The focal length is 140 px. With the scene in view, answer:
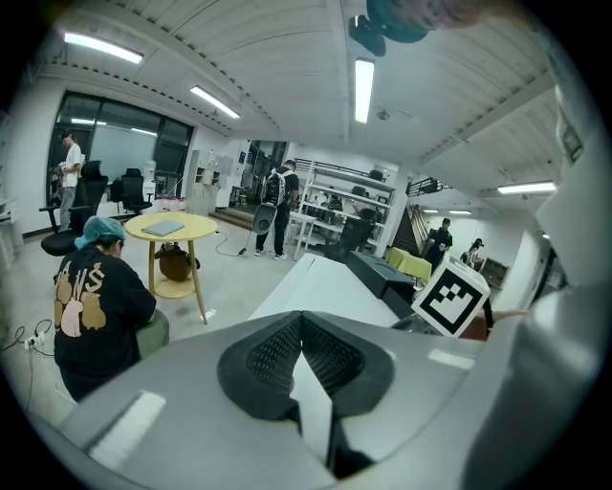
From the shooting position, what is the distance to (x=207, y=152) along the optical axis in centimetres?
322.8

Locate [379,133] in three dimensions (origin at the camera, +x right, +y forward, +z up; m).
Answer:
(1.664, 2.456, 2.352)

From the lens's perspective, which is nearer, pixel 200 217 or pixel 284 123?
pixel 200 217

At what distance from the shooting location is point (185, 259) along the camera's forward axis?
0.85 m

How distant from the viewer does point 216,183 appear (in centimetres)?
397.7

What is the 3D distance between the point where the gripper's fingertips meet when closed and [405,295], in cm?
48.1

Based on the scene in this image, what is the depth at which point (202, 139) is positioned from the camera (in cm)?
321.6

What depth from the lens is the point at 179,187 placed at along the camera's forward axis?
10.767 feet

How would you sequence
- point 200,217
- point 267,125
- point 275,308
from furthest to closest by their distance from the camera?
point 267,125 → point 200,217 → point 275,308

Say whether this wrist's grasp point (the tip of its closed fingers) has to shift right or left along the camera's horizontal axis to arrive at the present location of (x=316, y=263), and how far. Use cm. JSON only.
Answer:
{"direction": "right", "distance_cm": 4.7}

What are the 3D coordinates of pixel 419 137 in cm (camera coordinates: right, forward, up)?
(229.9, 197.8, 206.3)

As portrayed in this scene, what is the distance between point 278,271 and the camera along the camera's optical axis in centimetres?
209.2

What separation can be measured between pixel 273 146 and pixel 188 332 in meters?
6.80

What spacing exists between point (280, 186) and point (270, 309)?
75.34 inches

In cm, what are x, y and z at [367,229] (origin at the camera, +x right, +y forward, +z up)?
(89.0, 185.1, 17.9)

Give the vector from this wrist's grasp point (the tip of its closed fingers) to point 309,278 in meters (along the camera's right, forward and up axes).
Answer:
(0.015, 0.329, -0.057)

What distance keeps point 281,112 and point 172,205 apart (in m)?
3.42

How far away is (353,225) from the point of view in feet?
6.20

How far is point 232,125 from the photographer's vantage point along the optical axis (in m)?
3.52

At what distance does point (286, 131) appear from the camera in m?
3.53

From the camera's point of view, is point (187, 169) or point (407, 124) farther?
point (187, 169)

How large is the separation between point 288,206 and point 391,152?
309.2 centimetres

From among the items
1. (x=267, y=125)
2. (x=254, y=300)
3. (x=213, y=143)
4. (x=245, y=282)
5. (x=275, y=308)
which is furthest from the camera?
(x=213, y=143)

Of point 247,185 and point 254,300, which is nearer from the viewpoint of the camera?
point 254,300

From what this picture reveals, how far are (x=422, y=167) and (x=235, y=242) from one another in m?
4.71

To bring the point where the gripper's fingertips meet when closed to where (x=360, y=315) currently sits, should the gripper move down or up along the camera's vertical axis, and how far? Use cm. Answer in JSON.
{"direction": "down", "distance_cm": 12.7}

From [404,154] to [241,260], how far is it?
435.4 cm
